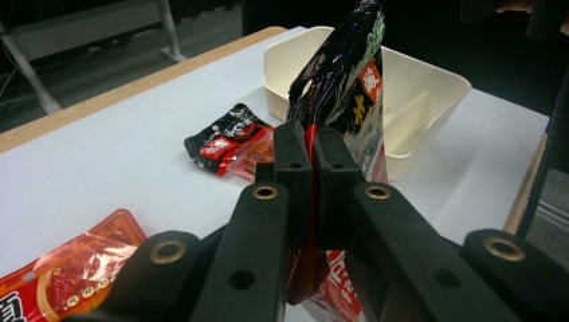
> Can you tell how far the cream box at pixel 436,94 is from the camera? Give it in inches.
14.7 inches.
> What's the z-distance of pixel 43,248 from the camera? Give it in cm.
27.7 centimeters.
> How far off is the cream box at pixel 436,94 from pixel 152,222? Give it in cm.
37.3 centimeters.
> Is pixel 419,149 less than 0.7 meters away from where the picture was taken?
Yes.
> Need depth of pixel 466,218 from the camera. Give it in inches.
12.6 inches.
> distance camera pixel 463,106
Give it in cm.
46.9 centimeters.
